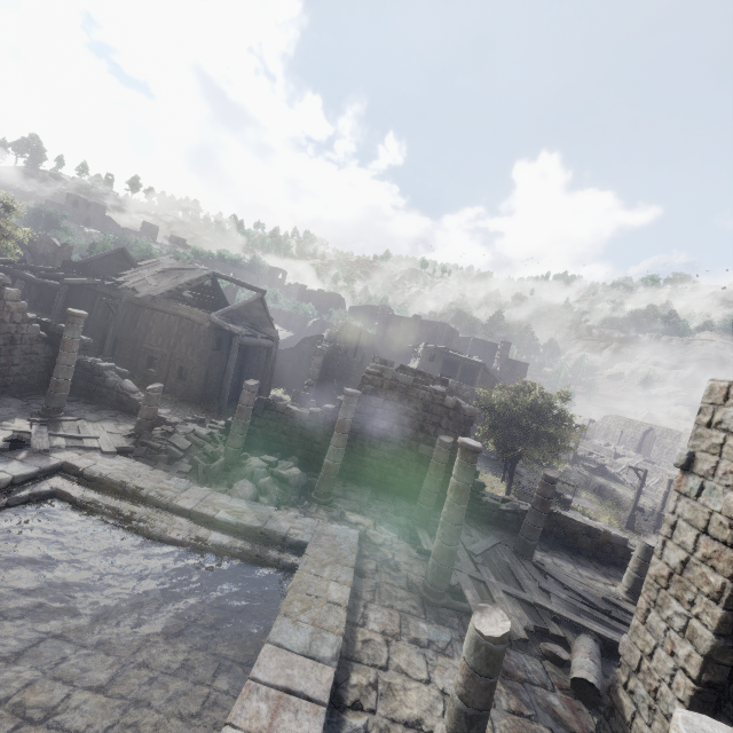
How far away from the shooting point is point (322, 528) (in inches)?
406

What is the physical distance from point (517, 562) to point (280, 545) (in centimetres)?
766

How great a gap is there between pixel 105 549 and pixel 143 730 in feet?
14.0

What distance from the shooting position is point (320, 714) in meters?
5.20

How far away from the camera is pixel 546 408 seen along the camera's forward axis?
24.3 meters

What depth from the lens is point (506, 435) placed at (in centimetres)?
2550

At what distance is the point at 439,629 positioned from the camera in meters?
8.02

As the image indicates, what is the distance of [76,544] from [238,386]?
20.2 meters

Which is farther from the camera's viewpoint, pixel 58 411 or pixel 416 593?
pixel 58 411

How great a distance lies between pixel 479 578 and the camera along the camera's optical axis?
33.0 ft

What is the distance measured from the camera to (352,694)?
235 inches

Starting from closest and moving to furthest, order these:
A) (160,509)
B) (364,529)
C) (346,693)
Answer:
(346,693), (160,509), (364,529)

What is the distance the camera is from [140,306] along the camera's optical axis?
24.6 m

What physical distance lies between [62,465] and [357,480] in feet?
31.7

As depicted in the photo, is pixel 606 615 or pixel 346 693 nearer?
pixel 346 693

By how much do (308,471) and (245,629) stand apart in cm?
805

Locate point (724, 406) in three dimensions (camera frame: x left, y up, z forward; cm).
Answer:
(-516, -57, 528)

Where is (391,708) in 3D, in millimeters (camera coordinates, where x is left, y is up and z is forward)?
(-398, -5531, 5930)

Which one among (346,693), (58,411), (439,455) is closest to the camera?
(346,693)

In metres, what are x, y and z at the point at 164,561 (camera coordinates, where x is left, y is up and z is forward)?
(4.52, -4.37, 8.20)

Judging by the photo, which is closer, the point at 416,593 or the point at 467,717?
the point at 467,717

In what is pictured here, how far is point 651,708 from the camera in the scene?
5238 millimetres

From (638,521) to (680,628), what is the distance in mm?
31878
